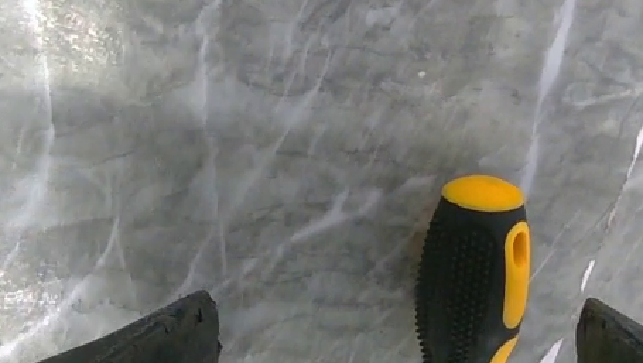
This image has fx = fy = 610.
If you stretched a string from the surface at (184, 312) straight to the surface at (188, 110), how long would it be, in centimeters? Just the number.
Answer: 4.8
Distance from camera: which is greater, the surface at (556, 304) or the surface at (267, 213)?
Answer: surface at (556, 304)
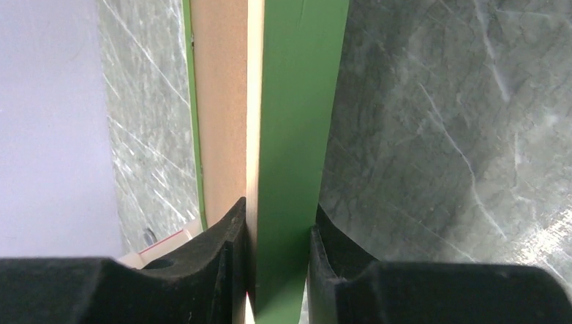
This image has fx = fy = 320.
If you stretched a string from the surface at (429, 202) straight to the surface at (334, 187), how long would it be, in centimeters? Just the number.
Answer: 9.3
Distance from camera: which is greater, the surface at (429, 202) or the surface at (306, 5)?
Answer: surface at (429, 202)
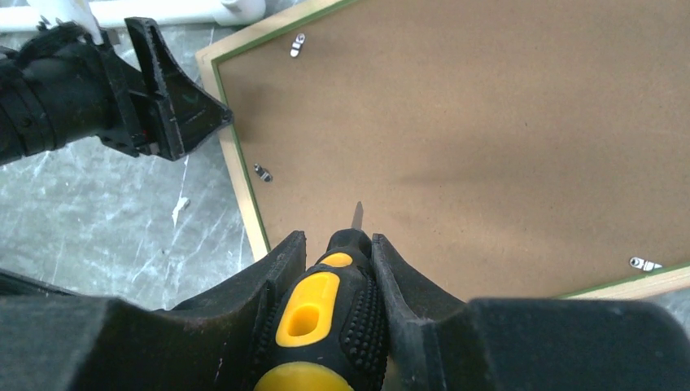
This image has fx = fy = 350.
If you stretched a string from the surface at (406, 158) straight to the surface at (497, 155), how long would it be, in centimeters? Just the number.
Answer: 7.7
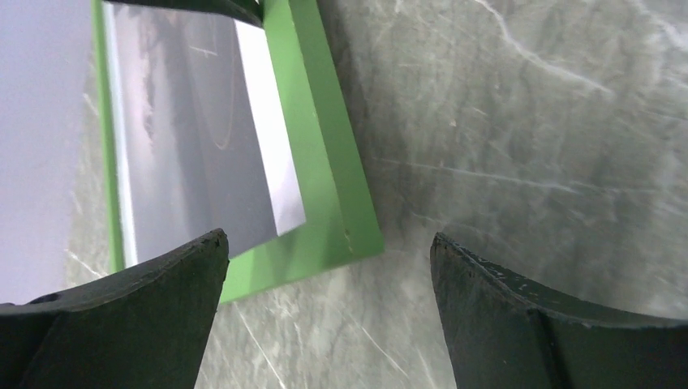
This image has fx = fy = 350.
If you stretched a string from the surface at (419, 359) straight to the surface at (172, 173), how long would it be, in centimeters? Just the number.
Answer: 22.3
